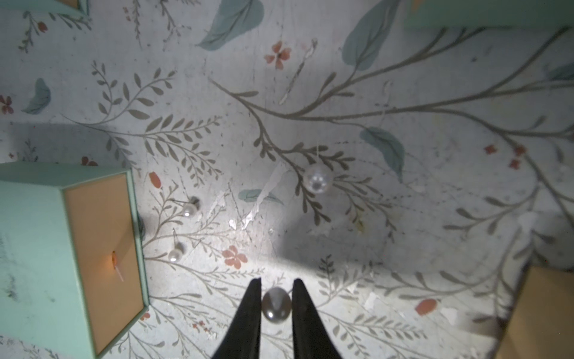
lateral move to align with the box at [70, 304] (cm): 10 left
